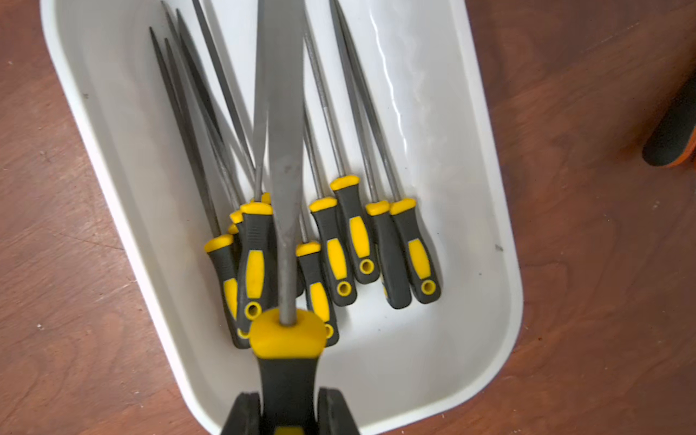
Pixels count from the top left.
Of point (243, 106) and point (189, 370), the one nearer the lens is point (189, 370).
The depth of point (551, 152) is 244 millimeters.
Between point (635, 322) and point (345, 214), the object deeper in the scene is point (635, 322).
Point (580, 129) lies at roughly 244 millimeters from the camera.
From where the picture was taken, point (35, 286) is about 200 millimeters away.
Point (243, 106) lies at a distance from point (580, 129) of about 204 millimeters.
Point (551, 152) and point (189, 370) sit about 238 millimeters from each other.
